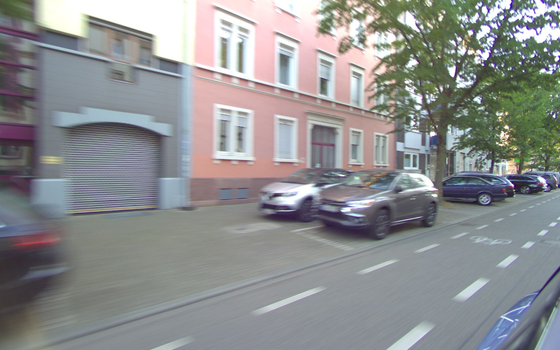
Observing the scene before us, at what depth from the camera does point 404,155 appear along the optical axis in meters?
21.3

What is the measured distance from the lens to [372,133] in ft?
60.7

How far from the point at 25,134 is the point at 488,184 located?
60.3 feet

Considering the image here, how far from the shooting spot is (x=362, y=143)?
58.5 ft

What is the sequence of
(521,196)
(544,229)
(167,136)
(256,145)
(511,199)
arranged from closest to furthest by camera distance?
(544,229) → (167,136) → (256,145) → (511,199) → (521,196)

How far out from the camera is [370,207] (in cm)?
654

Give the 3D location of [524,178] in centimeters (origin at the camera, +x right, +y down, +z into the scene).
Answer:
(1854, 24, 2237)

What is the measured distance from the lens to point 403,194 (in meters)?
7.35

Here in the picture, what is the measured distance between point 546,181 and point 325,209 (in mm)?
23403

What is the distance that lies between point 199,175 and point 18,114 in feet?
20.4

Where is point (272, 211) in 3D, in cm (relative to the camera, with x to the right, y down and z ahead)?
(-23, 103, 856)

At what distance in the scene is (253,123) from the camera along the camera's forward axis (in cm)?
1240

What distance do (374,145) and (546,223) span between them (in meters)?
10.4

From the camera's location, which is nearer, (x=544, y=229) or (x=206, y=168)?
(x=544, y=229)

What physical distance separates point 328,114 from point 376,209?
31.9 ft

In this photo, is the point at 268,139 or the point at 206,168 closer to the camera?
the point at 206,168

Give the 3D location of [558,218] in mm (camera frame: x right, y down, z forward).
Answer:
(9522, 1416, 10127)

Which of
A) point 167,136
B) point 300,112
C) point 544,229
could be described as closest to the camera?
point 544,229

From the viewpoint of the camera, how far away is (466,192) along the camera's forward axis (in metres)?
14.6

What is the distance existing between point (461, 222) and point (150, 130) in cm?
1072

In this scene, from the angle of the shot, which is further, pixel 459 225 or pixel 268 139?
pixel 268 139

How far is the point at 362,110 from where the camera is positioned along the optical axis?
17.7m

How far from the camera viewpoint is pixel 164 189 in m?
9.96
